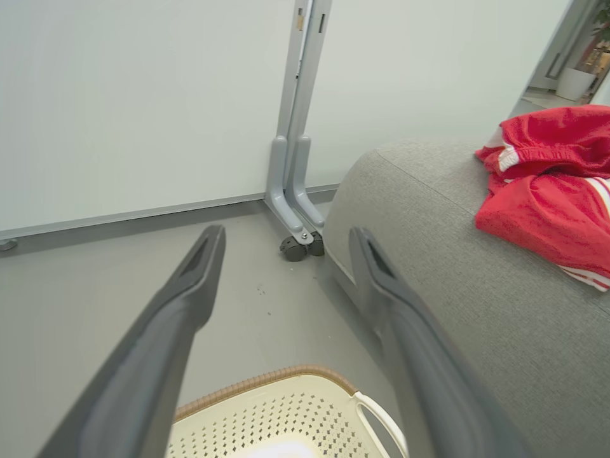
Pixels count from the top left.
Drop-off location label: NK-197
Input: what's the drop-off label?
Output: NK-197
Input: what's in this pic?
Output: A gripper's two grey fingers reach over a cream perforated basket, with a grey upholstered seat holding red fabric on the right and white panels on casters behind.
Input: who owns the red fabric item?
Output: Can't tell who owns it from a photo.
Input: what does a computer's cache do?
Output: It keeps frequently used data close by so it can be accessed faster.
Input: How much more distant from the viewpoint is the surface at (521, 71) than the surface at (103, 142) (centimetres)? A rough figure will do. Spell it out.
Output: Fifty-seven centimetres
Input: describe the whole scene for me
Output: It's an indoor space with a plain grey floor and large white panels on wheeled metal stands at the back. A grey upholstered piece of furniture on the right has a red fabric item with white stripes lying on it. A cream basket with a tan rim sits at the bottom, between the blurry gripper fingers.
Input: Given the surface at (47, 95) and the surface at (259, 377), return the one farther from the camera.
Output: The surface at (47, 95)
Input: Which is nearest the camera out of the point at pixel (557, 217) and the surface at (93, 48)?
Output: The point at pixel (557, 217)
